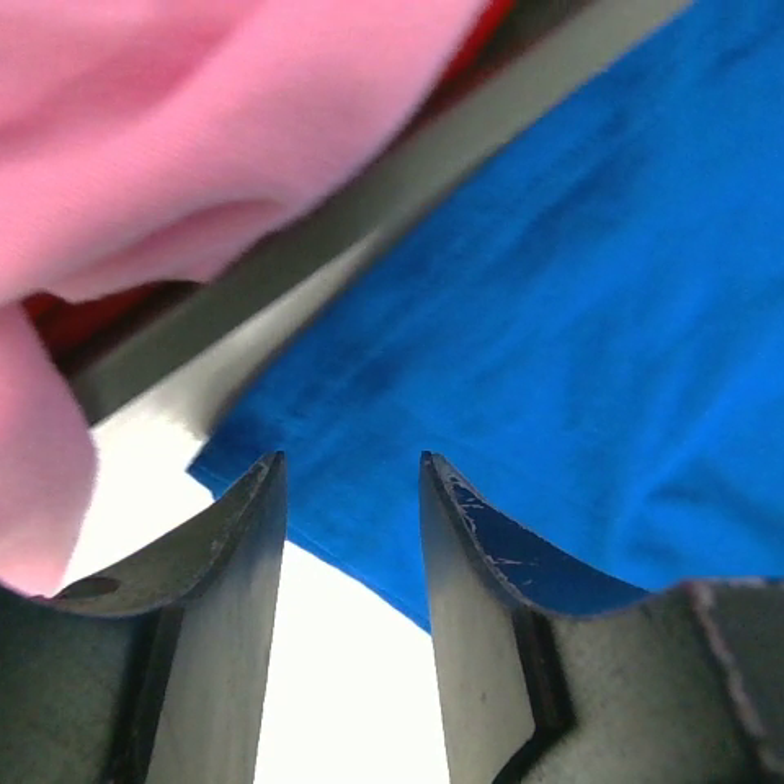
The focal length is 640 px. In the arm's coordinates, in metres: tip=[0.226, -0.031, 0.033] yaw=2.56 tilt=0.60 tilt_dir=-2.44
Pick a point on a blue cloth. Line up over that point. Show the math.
Blue cloth: at (626, 327)
Spot straight below the gripper: (336, 432)
Gap right in the image ~ 0.079 m
Gap up in the image ~ 0.028 m
Image right, in the arm's axes = (cos(yaw), sin(yaw)) = (cos(2.56), sin(2.56)) = (-0.836, 0.549)
Image up, in the arm's axes = (-sin(yaw), cos(yaw)) = (-0.549, -0.836)
Move = gap right * image right + gap up * image up = 0.079 * (-0.836, 0.549) + 0.028 * (-0.549, -0.836) = (-0.081, 0.020) m
Target = tip + move = (0.226, -0.031) + (-0.081, 0.020) = (0.145, -0.011) m
Distance to move = sqrt((-0.081)**2 + 0.020**2) = 0.083 m
Already lined up (within 0.02 m)? 0.083 >= 0.02, so no
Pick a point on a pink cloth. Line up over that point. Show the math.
Pink cloth: at (71, 147)
Spot straight below the gripper: (336, 432)
Gap right in the image ~ -0.041 m
Gap up in the image ~ 0.068 m
Image right, in the arm's axes = (cos(yaw), sin(yaw)) = (cos(2.56), sin(2.56)) = (-0.836, 0.549)
Image up, in the arm's axes = (-sin(yaw), cos(yaw)) = (-0.549, -0.836)
Move = gap right * image right + gap up * image up = -0.041 * (-0.836, 0.549) + 0.068 * (-0.549, -0.836) = (-0.003, -0.079) m
Target = tip + move = (0.226, -0.031) + (-0.003, -0.079) = (0.223, -0.110) m
Distance to move = sqrt((-0.003)**2 + (-0.079)**2) = 0.079 m
Already lined up (within 0.02 m)? 0.079 >= 0.02, so no
